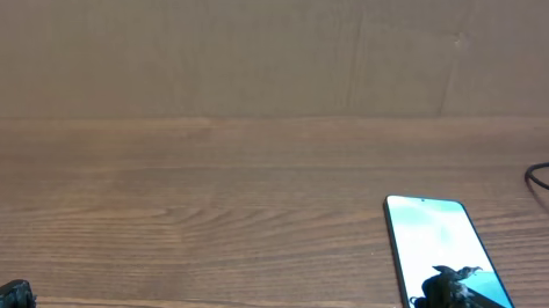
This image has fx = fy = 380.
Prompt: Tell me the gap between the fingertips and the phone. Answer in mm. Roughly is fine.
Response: The phone lies roughly 321 millimetres from the fingertips.

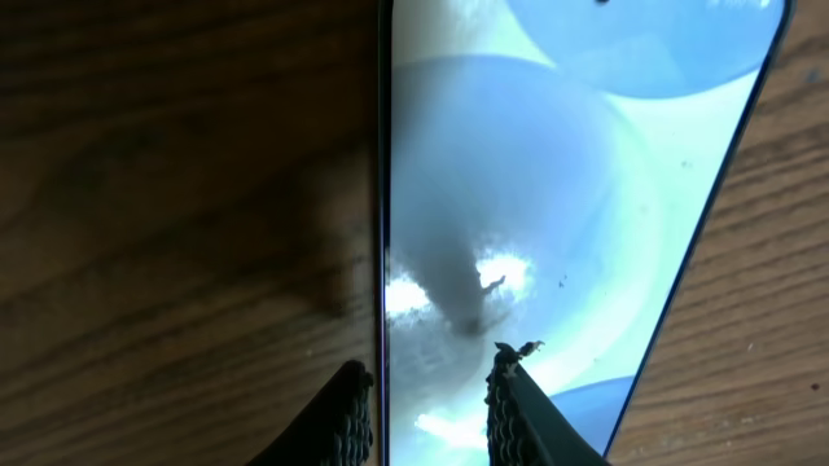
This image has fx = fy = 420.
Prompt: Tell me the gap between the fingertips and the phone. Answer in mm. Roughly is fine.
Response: The phone lies roughly 69 millimetres from the fingertips.

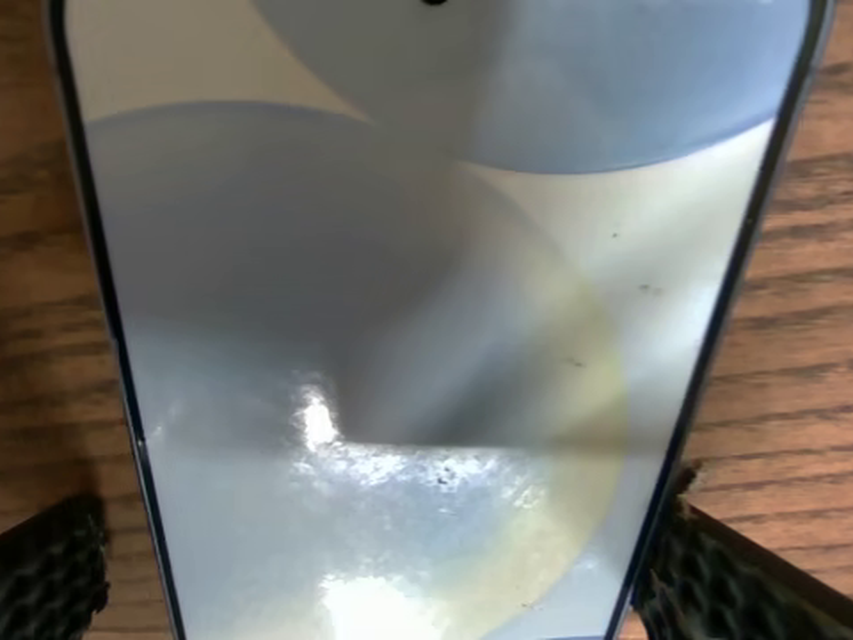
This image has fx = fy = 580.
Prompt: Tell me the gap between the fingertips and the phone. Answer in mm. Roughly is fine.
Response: The phone lies roughly 57 millimetres from the fingertips.

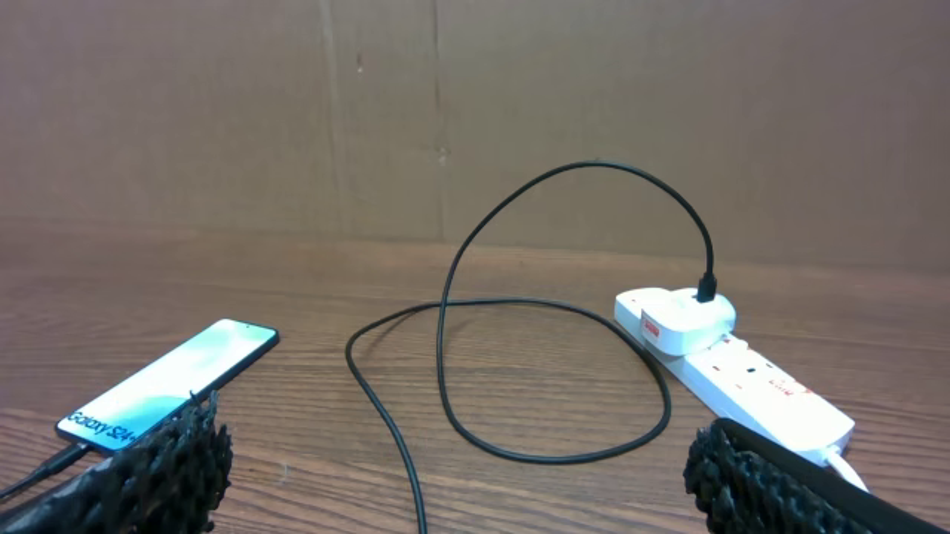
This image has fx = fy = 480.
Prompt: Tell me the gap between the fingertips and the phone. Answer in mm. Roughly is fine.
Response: The phone lies roughly 384 millimetres from the fingertips.

